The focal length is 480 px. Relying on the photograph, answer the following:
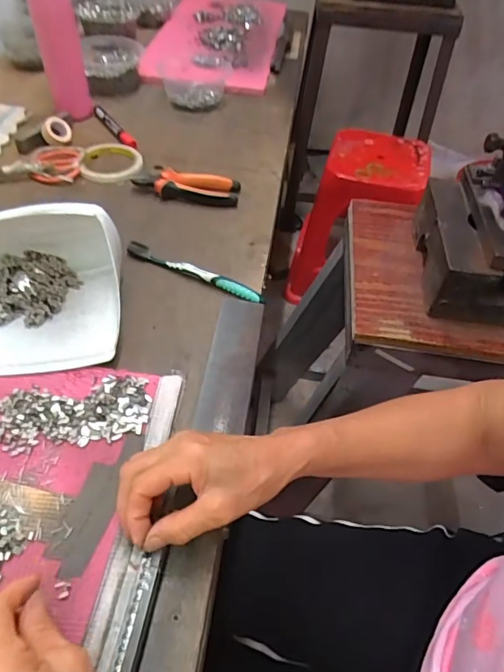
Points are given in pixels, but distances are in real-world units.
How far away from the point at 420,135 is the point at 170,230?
1.126m

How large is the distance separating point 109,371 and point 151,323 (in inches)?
3.22

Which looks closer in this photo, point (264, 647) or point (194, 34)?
point (264, 647)

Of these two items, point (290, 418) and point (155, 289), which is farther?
point (290, 418)

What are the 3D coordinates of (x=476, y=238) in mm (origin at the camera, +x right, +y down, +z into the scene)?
(276, -120, 588)

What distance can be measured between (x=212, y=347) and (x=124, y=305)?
11.5 centimetres

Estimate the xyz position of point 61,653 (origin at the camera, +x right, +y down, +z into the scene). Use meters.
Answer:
(-0.109, 0.182, 0.274)

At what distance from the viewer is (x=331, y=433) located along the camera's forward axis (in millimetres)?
373

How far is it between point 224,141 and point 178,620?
697mm

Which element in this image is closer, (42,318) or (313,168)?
(42,318)

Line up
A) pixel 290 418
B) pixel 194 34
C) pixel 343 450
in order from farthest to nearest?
pixel 290 418 > pixel 194 34 > pixel 343 450

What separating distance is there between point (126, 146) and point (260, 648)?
0.704 m

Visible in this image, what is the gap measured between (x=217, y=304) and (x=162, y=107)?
0.506 m

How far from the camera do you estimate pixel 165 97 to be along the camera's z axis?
0.868 metres

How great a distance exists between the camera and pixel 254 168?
0.748m

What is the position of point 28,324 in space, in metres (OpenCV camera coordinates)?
(-0.231, -0.012, 0.493)

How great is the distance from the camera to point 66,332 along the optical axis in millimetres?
492

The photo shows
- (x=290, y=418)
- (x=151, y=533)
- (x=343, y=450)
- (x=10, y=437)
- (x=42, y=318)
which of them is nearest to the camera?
(x=151, y=533)

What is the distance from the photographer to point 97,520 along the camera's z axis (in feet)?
1.225

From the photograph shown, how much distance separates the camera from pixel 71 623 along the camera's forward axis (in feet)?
1.074

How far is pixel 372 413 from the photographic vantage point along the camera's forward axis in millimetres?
411

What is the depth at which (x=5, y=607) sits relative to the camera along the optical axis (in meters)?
0.280

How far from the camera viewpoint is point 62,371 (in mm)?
461
